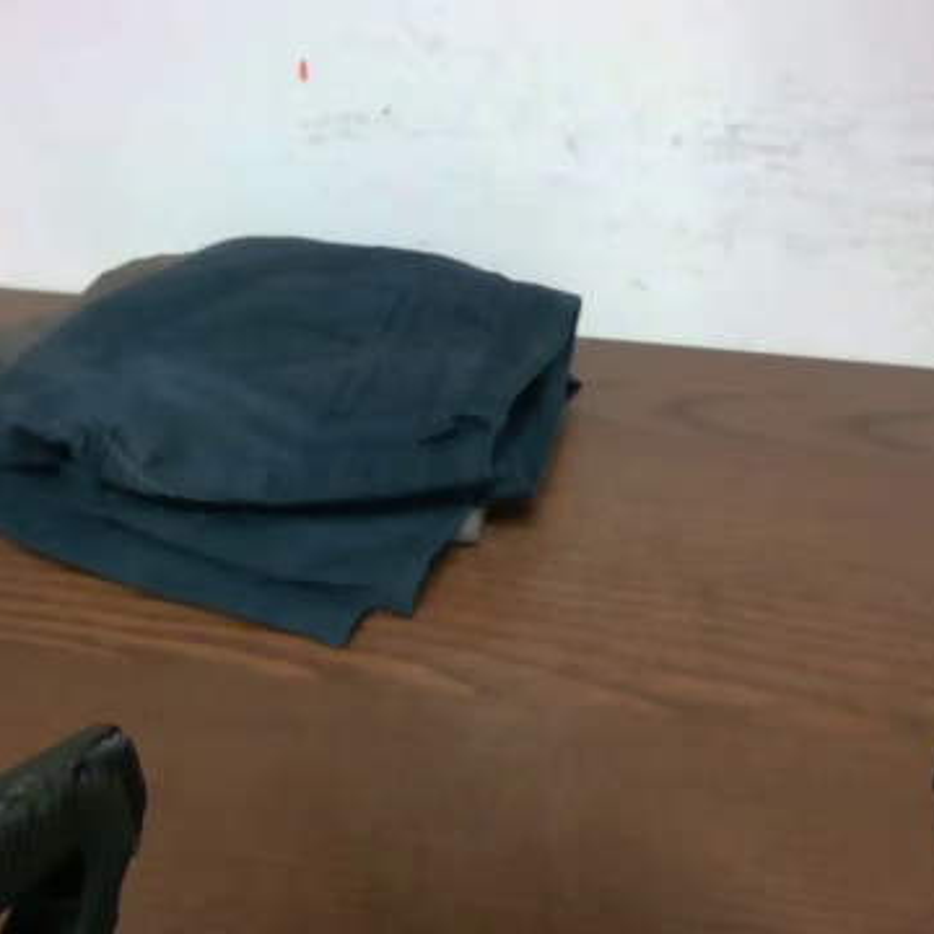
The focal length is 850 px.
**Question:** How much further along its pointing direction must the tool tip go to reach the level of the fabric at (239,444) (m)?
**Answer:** Roughly 0.28 m

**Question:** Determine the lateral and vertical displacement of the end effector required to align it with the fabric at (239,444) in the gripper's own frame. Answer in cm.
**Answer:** 14 cm left, then 9 cm down

